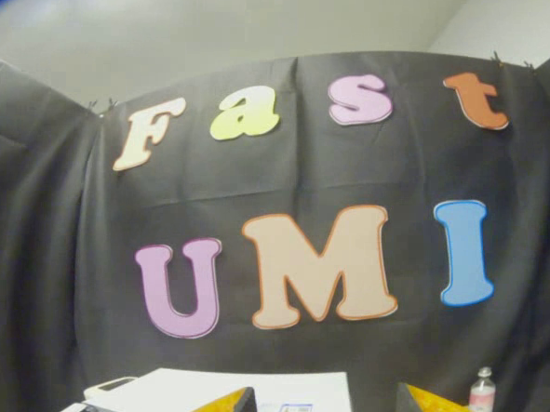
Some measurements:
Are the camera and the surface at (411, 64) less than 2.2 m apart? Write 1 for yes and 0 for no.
1
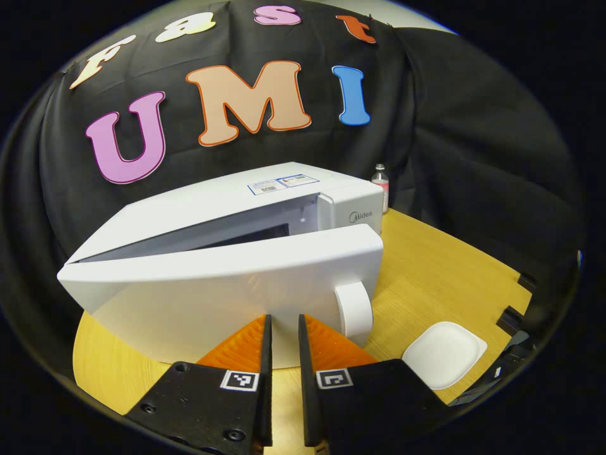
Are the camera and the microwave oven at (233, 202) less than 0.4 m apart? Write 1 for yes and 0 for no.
1
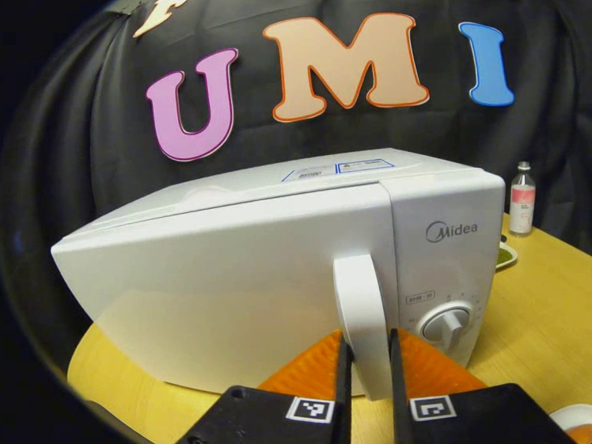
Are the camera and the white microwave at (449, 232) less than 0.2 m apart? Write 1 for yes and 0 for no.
1
